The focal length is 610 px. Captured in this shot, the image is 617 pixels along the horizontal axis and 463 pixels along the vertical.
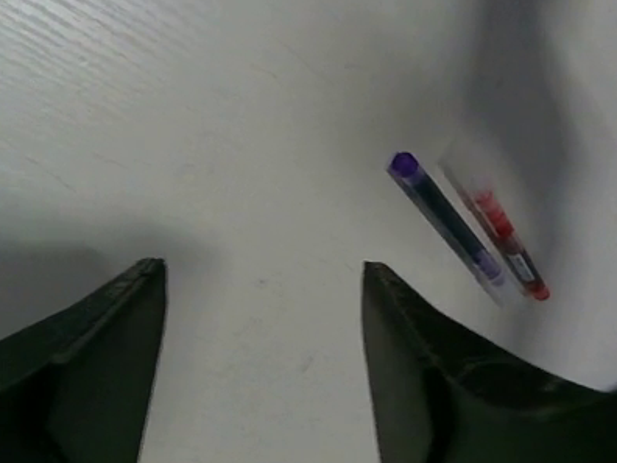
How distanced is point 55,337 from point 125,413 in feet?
0.098

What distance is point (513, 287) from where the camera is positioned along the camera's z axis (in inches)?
13.57

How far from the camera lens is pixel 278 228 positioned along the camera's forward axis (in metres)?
0.215

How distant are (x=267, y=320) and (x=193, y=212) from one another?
0.056 meters

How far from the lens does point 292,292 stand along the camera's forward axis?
229mm

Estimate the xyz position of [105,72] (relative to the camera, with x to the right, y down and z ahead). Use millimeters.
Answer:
(-54, -42, 157)

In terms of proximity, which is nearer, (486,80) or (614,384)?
(486,80)

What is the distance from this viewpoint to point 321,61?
0.672 feet

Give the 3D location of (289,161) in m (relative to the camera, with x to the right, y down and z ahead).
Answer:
(-0.007, -0.024, 0.209)

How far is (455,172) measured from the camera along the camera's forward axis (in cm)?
27.4

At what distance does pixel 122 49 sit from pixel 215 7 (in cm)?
3.1

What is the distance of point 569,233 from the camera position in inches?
14.66

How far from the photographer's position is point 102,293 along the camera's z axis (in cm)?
11.7

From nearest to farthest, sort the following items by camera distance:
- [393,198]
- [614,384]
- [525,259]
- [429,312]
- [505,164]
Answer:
[429,312] < [393,198] < [505,164] < [525,259] < [614,384]

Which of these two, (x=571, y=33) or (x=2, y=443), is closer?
(x=2, y=443)

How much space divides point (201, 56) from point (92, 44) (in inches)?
1.29

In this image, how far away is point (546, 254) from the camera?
359 millimetres

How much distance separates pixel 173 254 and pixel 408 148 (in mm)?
110

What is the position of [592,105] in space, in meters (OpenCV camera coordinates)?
(0.159, -0.071, 0.344)

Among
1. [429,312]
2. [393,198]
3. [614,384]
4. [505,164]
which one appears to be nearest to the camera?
[429,312]

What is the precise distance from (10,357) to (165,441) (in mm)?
138

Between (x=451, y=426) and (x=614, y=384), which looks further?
(x=614, y=384)

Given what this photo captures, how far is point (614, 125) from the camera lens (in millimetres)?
371
